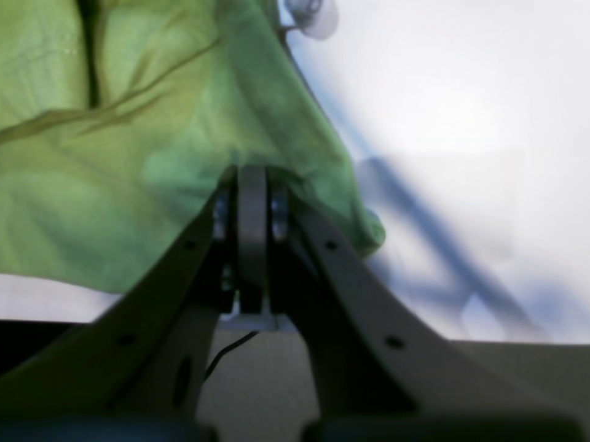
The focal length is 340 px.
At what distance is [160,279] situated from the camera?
0.230 ft

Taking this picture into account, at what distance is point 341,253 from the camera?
0.268 feet

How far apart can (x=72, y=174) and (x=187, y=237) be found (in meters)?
0.087

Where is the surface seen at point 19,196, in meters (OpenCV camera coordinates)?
(-0.125, -0.011, 0.140)

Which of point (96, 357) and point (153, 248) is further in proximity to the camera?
point (153, 248)

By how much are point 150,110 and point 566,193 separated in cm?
14.4

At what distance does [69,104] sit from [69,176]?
0.033 metres

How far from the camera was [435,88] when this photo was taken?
0.113 metres

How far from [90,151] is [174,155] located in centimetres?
3.8

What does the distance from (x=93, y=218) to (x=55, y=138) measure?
0.036 meters

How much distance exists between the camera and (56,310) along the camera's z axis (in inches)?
6.52

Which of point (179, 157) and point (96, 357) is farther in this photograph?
point (179, 157)

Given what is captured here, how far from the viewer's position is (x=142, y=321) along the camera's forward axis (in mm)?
59

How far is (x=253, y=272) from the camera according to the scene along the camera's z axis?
3.66 inches

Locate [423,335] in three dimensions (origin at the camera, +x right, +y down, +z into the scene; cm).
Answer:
(2.2, 2.0, 6.2)

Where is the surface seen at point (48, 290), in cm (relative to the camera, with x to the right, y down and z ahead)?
(-12.5, 3.5, 15.8)

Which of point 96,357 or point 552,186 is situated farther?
point 552,186

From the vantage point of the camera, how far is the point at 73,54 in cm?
11.1

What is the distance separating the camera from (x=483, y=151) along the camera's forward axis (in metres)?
0.117

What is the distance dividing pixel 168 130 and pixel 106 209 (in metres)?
0.046

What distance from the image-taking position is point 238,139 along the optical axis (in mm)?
118
